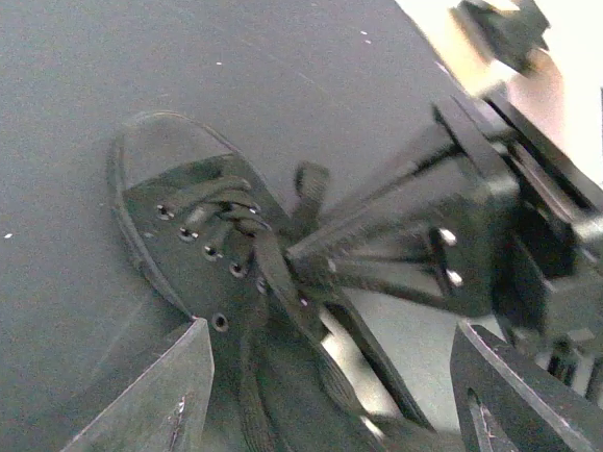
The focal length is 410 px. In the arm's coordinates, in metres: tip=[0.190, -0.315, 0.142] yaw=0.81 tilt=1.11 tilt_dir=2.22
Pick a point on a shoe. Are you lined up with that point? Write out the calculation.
Shoe: at (206, 230)
Going straight down, the gripper lands at: (248, 427)
Error right in the image ≈ -0.038 m
Error up in the image ≈ 0.079 m
Image right, in the arm's axes = (cos(yaw), sin(yaw)) = (cos(0.81), sin(0.81)) = (0.689, 0.724)
Image up, in the arm's axes = (-sin(yaw), cos(yaw)) = (-0.724, 0.689)
Move = error right × image right + error up × image up = -0.038 × (0.689, 0.724) + 0.079 × (-0.724, 0.689) = (-0.083, 0.027) m
New position = tip + move = (0.190, -0.315) + (-0.083, 0.027) = (0.107, -0.288) m
Length of the move = √((-0.083)² + 0.027²) = 0.087 m
Lined up (within 0.02 m)? 0.087 ≥ 0.02, so no
